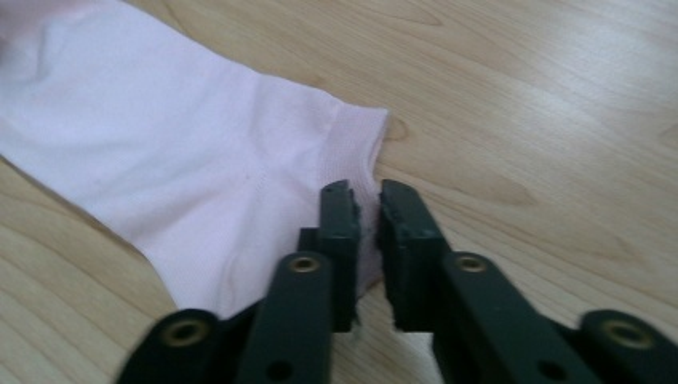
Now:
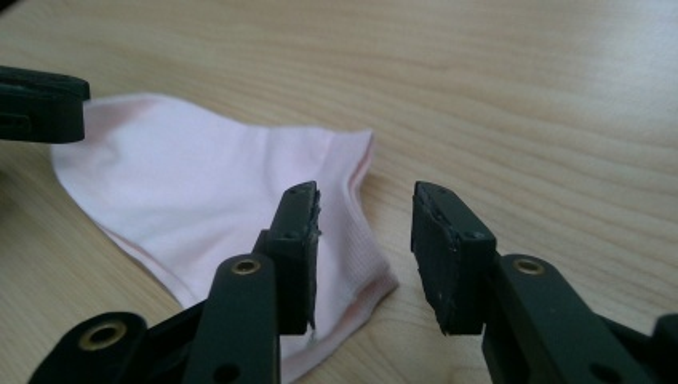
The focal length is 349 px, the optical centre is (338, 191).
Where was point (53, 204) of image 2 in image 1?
out of view
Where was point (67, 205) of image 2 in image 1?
out of view
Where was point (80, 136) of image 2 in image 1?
moved
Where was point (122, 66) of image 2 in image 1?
out of view
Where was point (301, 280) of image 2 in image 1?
on the gripper
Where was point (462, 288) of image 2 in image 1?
on the gripper
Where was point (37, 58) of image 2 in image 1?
out of view
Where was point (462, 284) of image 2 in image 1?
on the gripper
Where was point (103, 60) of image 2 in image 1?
out of view
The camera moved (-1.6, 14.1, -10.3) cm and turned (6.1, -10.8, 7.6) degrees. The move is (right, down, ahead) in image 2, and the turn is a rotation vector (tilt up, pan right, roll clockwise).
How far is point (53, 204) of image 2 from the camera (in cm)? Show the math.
Same point in image 1: out of view, so can't triangulate
Depth by eye: about 19.4 cm
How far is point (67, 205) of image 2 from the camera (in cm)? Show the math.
Same point in image 1: out of view, so can't triangulate
Depth by eye: about 19.0 cm
